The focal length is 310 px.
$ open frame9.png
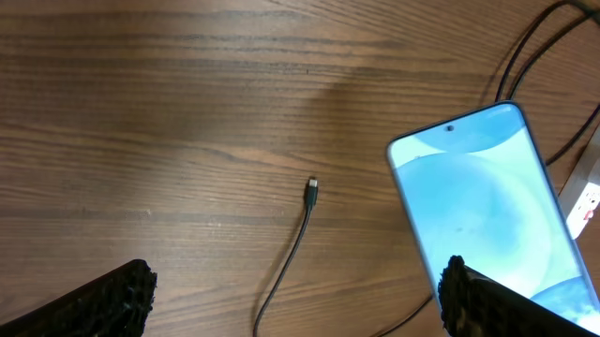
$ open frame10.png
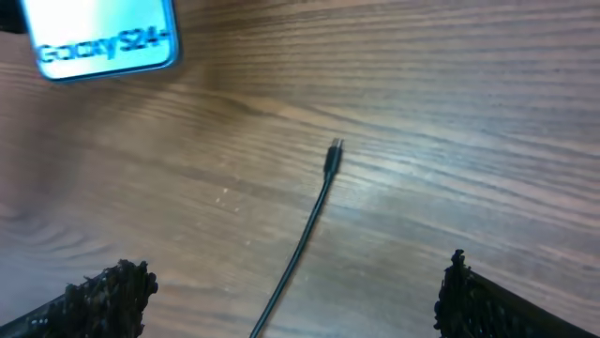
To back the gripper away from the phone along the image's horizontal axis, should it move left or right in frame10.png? right
